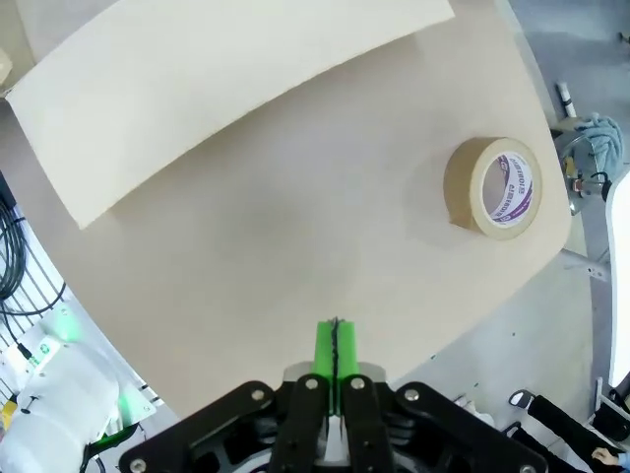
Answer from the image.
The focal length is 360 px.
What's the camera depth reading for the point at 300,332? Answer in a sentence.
In camera coordinates, the point at 300,332 has a depth of 37.8 centimeters.

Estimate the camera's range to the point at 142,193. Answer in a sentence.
From where the picture was taken, the point at 142,193 is about 30.8 centimeters away.

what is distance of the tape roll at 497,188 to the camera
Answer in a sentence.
The distance between the lens and the tape roll at 497,188 is 38.5 centimeters.

